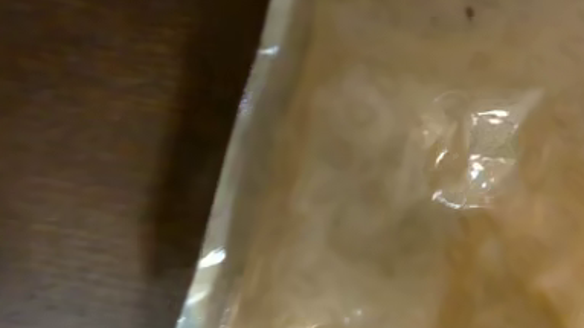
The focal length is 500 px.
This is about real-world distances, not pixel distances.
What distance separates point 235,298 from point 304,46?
6.0cm

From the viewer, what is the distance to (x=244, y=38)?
107 mm

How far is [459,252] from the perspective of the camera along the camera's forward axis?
0.112 meters

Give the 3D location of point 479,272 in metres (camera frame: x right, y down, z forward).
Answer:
(0.044, 0.025, 0.111)

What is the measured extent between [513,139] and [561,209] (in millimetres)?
21

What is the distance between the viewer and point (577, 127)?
0.109 metres

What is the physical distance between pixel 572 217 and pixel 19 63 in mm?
126

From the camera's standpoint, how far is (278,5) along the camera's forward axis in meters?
0.105

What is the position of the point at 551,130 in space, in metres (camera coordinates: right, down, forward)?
(0.059, -0.008, 0.109)

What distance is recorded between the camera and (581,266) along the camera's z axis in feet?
0.367

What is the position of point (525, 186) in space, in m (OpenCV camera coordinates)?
(0.054, 0.005, 0.111)

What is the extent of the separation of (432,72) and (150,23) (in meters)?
0.060

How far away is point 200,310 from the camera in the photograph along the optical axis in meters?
0.119

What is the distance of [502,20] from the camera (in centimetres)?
10.5

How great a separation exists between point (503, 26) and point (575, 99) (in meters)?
0.024

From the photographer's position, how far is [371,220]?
0.361ft

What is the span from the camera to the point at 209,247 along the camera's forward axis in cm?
11.6
